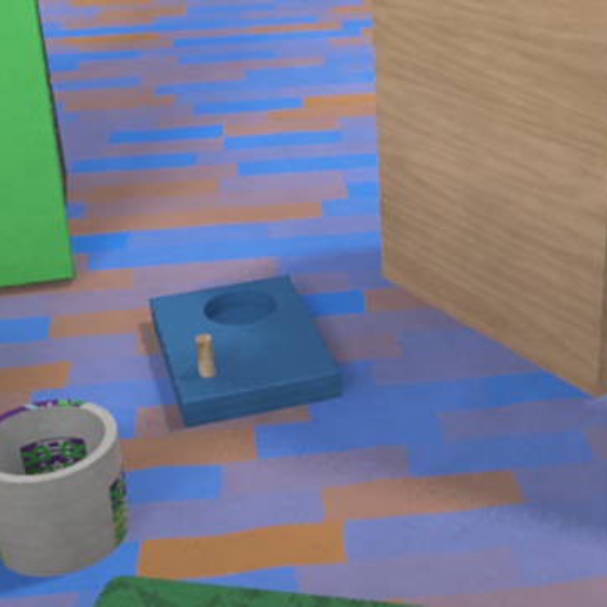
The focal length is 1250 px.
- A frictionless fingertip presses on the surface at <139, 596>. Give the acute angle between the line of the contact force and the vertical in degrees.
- 0 deg.
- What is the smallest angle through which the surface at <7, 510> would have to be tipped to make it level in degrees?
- 89 deg.
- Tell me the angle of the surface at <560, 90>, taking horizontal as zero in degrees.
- 90 deg.
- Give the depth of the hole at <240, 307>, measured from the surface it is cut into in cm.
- 0.7 cm.
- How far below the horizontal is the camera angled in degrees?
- 29 deg.
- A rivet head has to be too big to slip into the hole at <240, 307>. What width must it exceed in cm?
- 2.4 cm.
